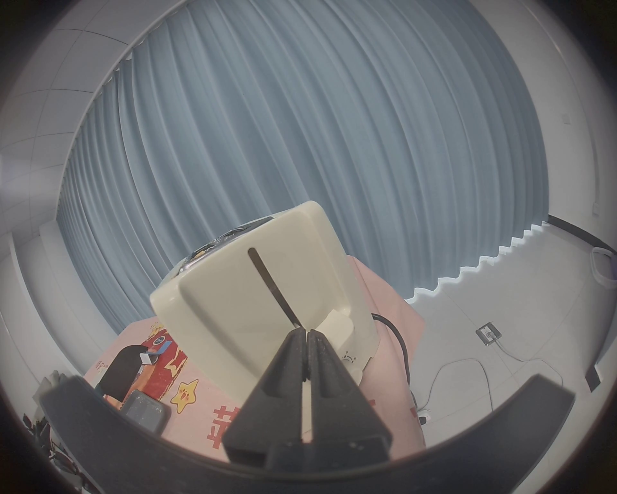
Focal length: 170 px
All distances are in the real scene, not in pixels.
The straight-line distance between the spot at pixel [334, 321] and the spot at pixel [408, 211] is 92 cm.
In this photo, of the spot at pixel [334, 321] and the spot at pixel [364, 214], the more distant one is the spot at pixel [364, 214].
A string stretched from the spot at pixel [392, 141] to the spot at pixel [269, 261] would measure 88 cm.
